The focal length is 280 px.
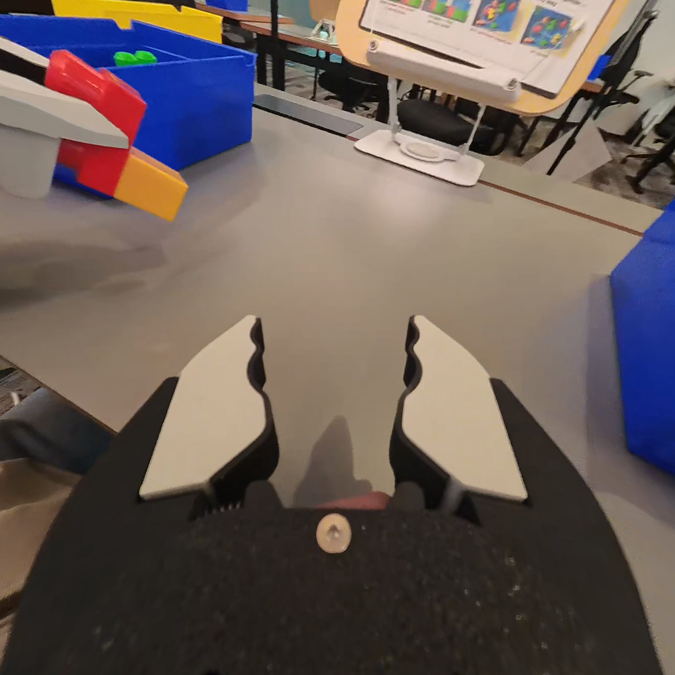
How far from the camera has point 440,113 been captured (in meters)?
1.593

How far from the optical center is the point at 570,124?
13.804 feet

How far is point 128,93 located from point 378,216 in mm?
264

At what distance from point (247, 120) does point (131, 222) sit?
272mm

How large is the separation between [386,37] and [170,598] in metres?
0.584

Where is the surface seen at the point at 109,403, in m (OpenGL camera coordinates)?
(-0.134, -0.039, -0.167)

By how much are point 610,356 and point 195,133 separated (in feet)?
1.694

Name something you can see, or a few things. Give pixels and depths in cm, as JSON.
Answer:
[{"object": "red block", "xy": [109, 109], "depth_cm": 16.5}, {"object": "blue bin", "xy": [190, 98], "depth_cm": 32.6}, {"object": "orange block", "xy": [149, 182], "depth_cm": 19.8}]

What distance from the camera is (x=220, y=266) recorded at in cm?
25.9

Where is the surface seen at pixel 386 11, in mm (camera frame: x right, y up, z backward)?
(67, 445, -387)

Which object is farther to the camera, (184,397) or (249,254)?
(249,254)

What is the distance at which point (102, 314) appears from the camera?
206 mm

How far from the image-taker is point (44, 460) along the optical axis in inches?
11.02

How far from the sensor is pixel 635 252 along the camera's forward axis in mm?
314

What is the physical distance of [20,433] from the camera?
290 millimetres

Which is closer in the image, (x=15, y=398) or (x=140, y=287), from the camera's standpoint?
(x=140, y=287)

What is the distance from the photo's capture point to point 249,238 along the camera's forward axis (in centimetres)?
29.2

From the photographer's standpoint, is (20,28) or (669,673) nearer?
(669,673)
